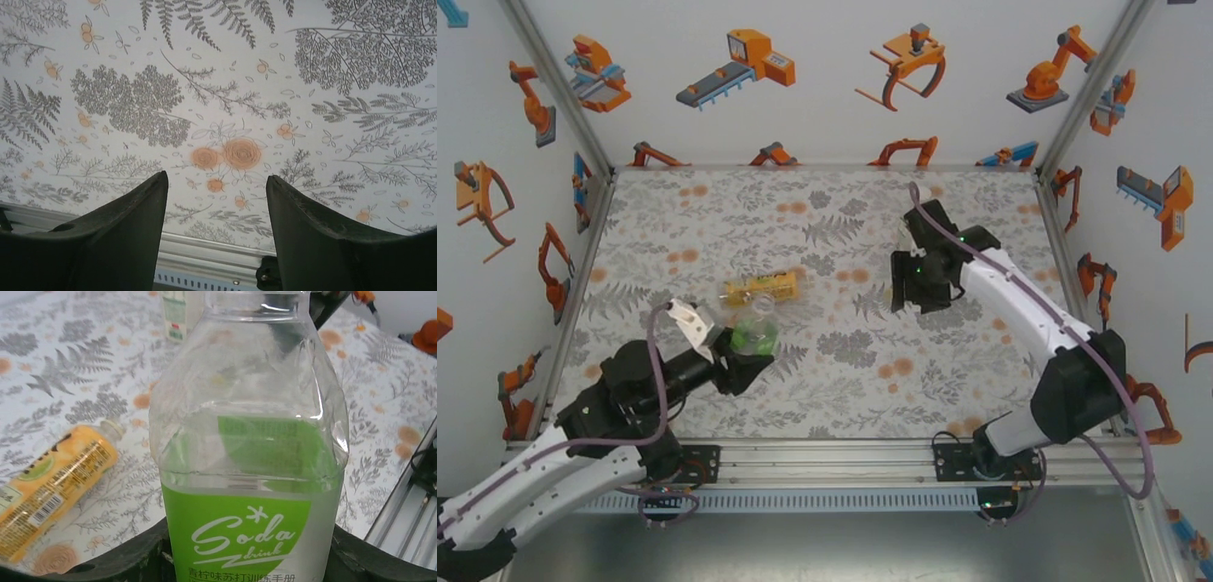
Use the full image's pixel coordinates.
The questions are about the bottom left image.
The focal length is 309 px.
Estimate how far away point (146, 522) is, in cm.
36.9
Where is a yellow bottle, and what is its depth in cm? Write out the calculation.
Position in the image: (57, 487)
Edge pixels: (23, 472), (65, 513)
Apparent span = √((65 − 23)² + (513 − 472)²) = 59 px
Actual span ≈ 5.9 cm
Distance = focal length × actual span / apparent span = 309 × 5.9 / 59 = 30.9 cm
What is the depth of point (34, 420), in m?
0.423
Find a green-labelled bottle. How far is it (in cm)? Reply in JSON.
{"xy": [247, 541], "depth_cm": 8.4}
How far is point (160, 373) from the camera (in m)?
0.505
